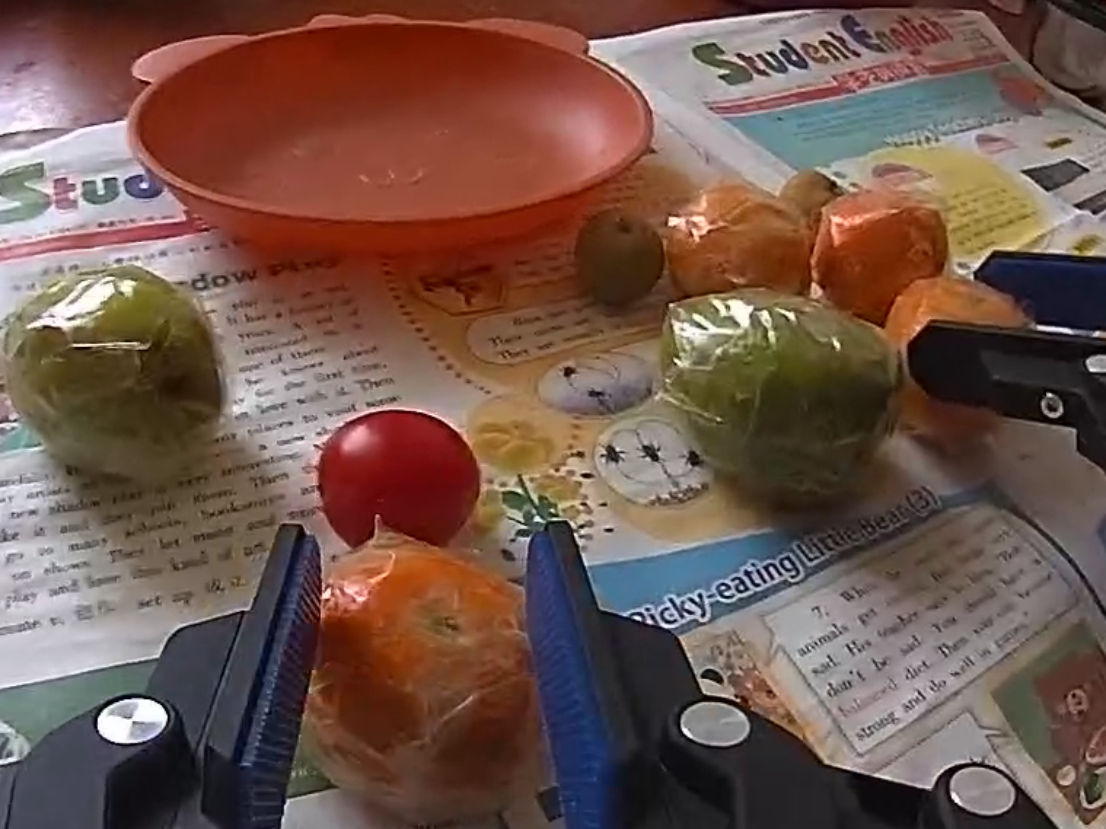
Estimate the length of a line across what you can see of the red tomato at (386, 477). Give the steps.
True span ~ 3.1 cm
Endpoints: (315, 477), (481, 477)
Span in pixels = 481 - 315 = 166 px
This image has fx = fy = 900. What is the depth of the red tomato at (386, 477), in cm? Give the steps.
Depth = focal length * true span / span in pixels = 900 * 3.1 / 166 = 16.8 cm
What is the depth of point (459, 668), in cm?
11.8
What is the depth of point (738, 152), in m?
0.302
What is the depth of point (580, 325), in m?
0.227
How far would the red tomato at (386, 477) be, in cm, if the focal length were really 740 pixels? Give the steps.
Depth = focal length * true span / span in pixels = 740 * 3.1 / 166 = 13.8 cm
